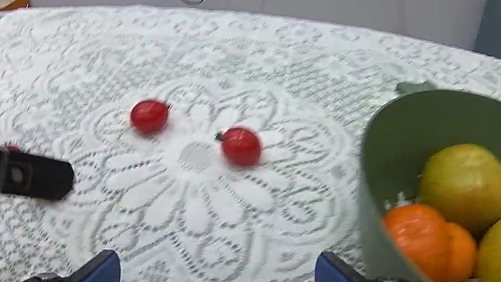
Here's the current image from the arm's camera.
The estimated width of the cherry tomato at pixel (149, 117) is 33 millimetres.
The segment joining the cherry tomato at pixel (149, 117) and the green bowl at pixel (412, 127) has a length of 209 millimetres.
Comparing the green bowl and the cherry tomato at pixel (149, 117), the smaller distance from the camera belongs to the green bowl.
